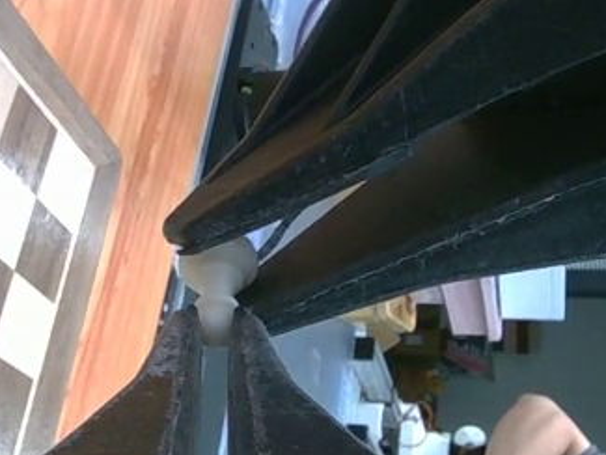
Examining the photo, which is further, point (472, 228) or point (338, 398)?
point (338, 398)

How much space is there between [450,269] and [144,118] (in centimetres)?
32.6

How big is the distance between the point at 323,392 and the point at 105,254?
477mm

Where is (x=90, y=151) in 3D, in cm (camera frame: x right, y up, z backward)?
(-9.1, 3.2, -33.7)

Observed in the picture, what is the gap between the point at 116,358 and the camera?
1.339 ft

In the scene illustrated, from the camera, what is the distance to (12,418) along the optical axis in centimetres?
28.0

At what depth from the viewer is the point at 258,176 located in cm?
14.4

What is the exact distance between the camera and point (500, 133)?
158mm

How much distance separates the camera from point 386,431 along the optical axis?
1.129 meters

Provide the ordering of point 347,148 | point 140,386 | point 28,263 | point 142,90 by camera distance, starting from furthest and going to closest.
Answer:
point 142,90, point 28,263, point 347,148, point 140,386

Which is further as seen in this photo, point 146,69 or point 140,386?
point 146,69

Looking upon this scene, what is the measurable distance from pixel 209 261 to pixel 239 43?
0.457 meters

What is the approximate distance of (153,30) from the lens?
0.459 m

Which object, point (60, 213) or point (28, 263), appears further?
point (60, 213)

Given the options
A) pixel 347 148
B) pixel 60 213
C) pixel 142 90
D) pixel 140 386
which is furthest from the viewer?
pixel 142 90

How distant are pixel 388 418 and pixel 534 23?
1.041m

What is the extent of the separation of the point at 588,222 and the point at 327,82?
60 millimetres

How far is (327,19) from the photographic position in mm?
172

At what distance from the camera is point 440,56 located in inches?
5.10

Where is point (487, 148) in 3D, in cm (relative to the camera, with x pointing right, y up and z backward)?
(3.4, 1.5, -15.6)

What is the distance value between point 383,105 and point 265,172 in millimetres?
24

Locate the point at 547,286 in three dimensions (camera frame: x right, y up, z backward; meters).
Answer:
(0.264, -0.065, -0.913)

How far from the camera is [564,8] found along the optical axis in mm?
124
